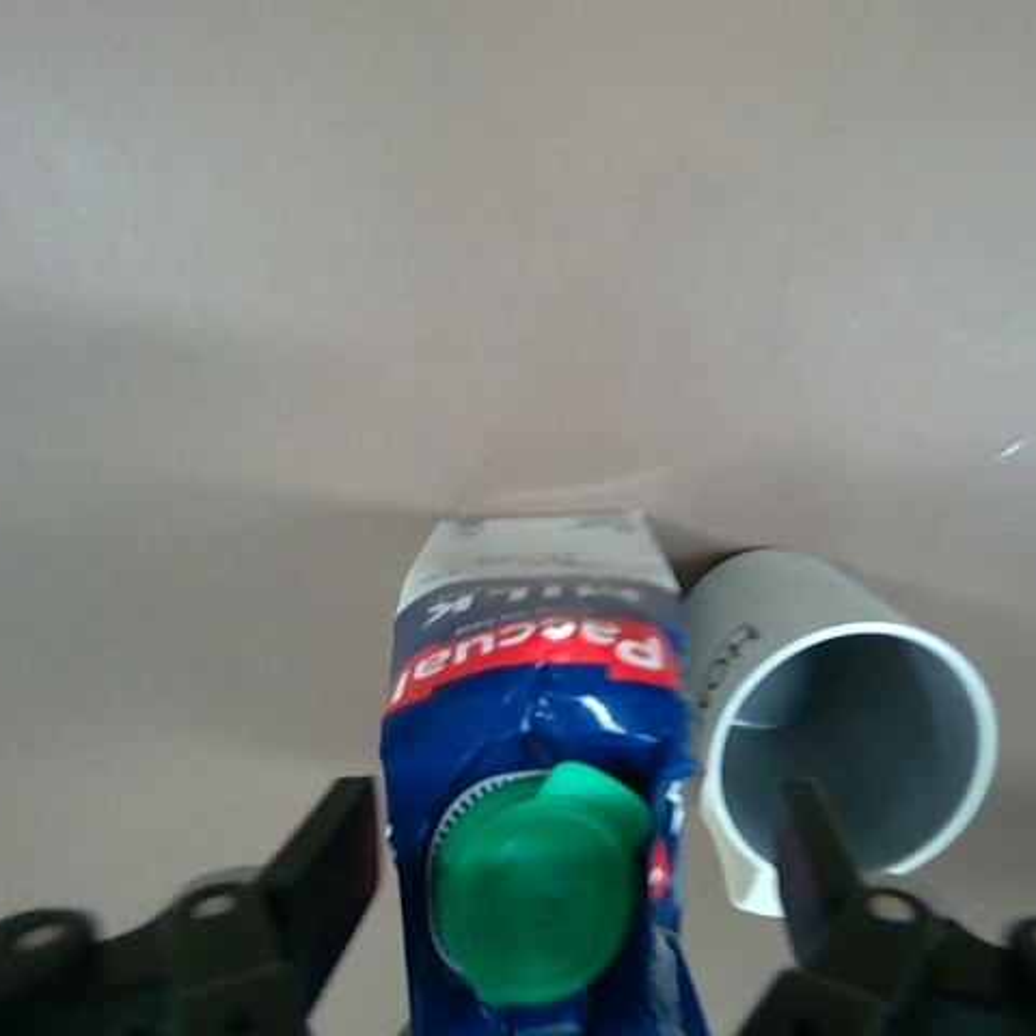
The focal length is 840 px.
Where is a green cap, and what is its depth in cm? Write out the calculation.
Location: (532, 873)
Endpoints: (432, 883), (639, 883)
Apparent size = 639 - 432 = 207 px
True size ~ 3.5 cm
Distance from the camera = focal length * true size / apparent size = 840 * 3.5 / 207 = 14.2 cm
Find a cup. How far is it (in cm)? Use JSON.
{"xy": [816, 680], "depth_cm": 31.8}
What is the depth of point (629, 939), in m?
0.14
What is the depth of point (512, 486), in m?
0.30
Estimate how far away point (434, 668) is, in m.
0.16
